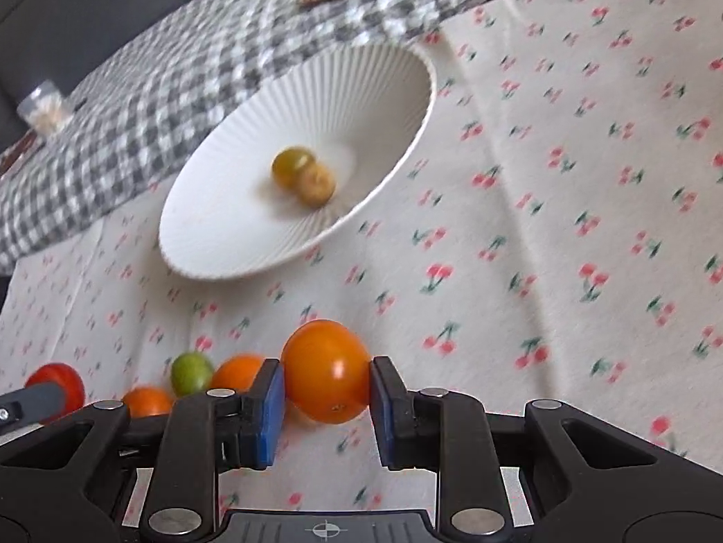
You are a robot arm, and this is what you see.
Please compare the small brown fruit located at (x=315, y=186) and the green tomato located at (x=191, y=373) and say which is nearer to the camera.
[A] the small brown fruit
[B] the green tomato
B
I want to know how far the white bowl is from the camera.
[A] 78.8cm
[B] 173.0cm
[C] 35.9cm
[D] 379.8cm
C
